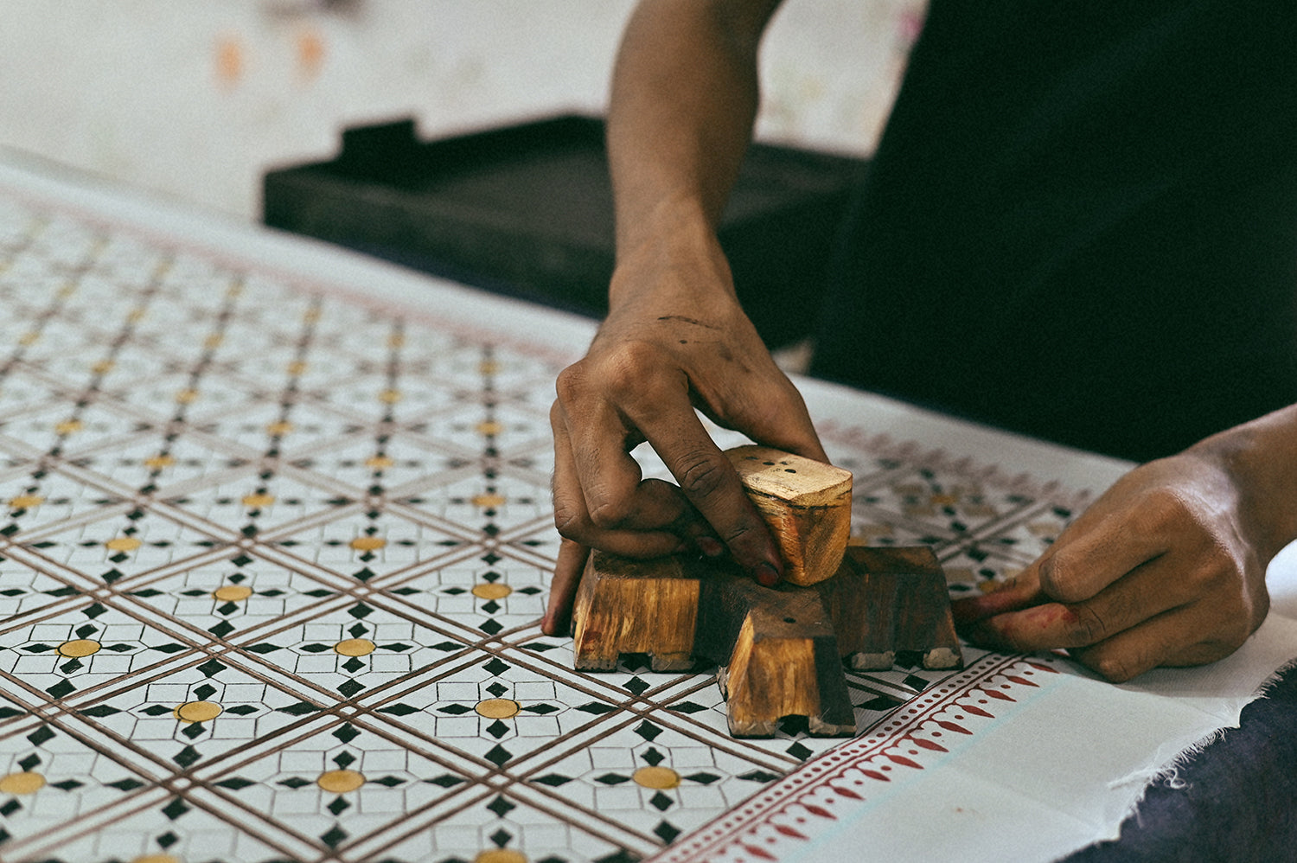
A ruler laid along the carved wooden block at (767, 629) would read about 16cm.
